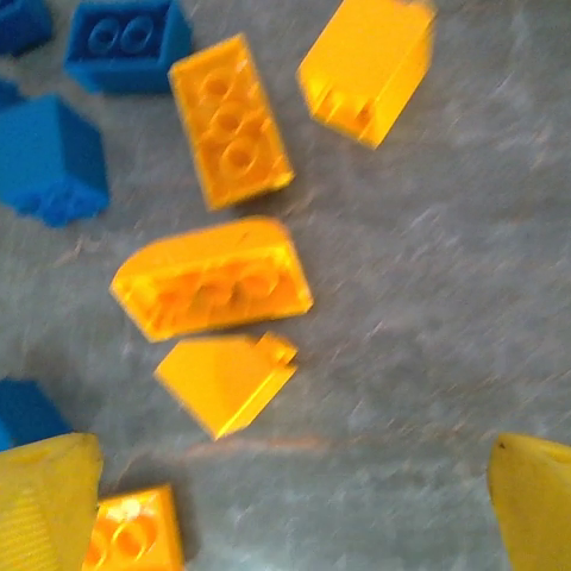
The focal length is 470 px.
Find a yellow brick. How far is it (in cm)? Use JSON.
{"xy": [366, 64], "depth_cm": 15.8}
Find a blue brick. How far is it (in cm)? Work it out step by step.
Position in the image: (124, 48)
Endpoints: (68, 49), (191, 45)
Span in pixels = √((191 − 68)² + (49 − 45)²) = 123 px
Physical span ≈ 5.2 cm
Depth = focal length × physical span ÷ span in pixels = 470 × 5.2 ÷ 123 = 19.9 cm
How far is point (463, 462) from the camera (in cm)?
15.9
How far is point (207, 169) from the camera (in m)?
0.174
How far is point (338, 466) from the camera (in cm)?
16.7
